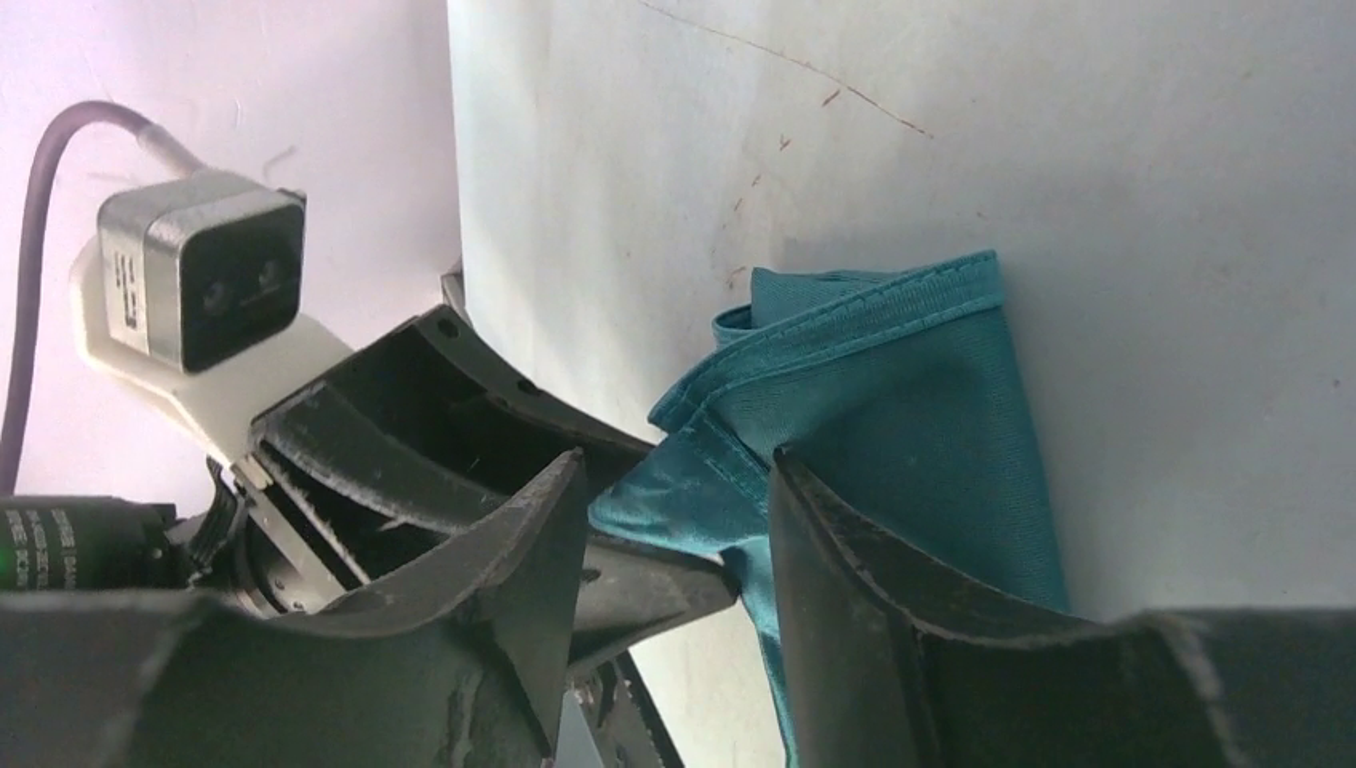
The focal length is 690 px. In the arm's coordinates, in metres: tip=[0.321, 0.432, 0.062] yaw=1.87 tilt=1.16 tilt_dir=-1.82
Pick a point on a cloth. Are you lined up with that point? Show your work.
Cloth: pixel (859, 368)
Where the gripper would land, going straight down: (701, 456)
Error right in the picture ≈ 0.026 m
Error up in the picture ≈ 0.026 m
Picture right, in the arm's axes = (cos(yaw), sin(yaw)) = (cos(1.87), sin(1.87)) = (-0.295, 0.956)
Picture up, in the arm's axes = (-sin(yaw), cos(yaw)) = (-0.956, -0.295)
Move = error right × picture right + error up × picture up = 0.026 × (-0.295, 0.956) + 0.026 × (-0.956, -0.295) = (-0.033, 0.017) m
Target = tip + move = (0.321, 0.432) + (-0.033, 0.017) = (0.288, 0.449) m
Distance to move = √((-0.033)² + 0.017²) = 0.037 m
Lined up (within 0.02 m)? 0.037 ≥ 0.02, so no
